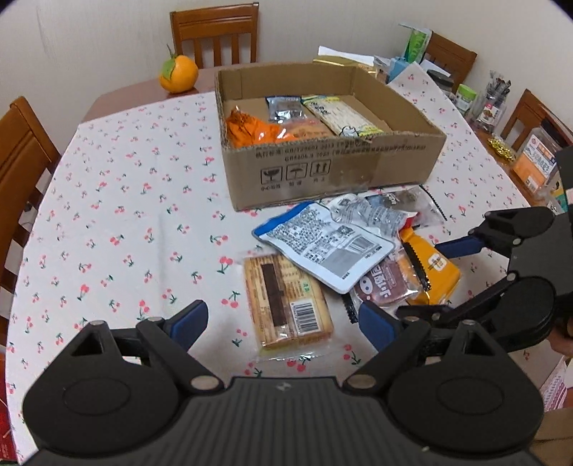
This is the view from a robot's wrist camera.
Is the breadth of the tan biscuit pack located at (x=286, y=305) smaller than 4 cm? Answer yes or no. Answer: No
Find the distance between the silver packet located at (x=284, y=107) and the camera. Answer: Roughly 34.7 cm
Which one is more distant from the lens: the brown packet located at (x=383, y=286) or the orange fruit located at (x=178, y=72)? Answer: The orange fruit
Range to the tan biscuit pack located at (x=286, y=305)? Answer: Roughly 19.3 cm
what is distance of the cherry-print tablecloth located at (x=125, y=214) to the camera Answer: Roughly 25.7 cm
